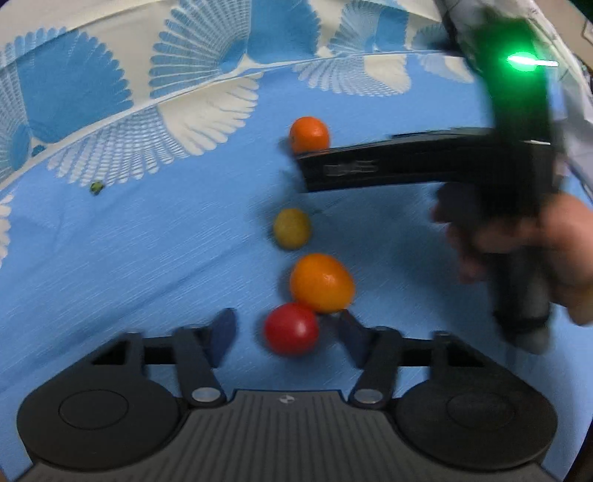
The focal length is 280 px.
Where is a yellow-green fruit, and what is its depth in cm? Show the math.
Location: (291, 225)
Edge pixels: (289, 208), (294, 249)
Apparent size = sqrt((294 - 289)^2 + (249 - 208)^2) = 41 px
Real size ≈ 2.7 cm
Distance = focal length * real size / apparent size = 280 * 2.7 / 41 = 18.4 cm
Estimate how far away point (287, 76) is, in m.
0.305
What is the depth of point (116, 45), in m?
0.197
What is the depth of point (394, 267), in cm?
18.2
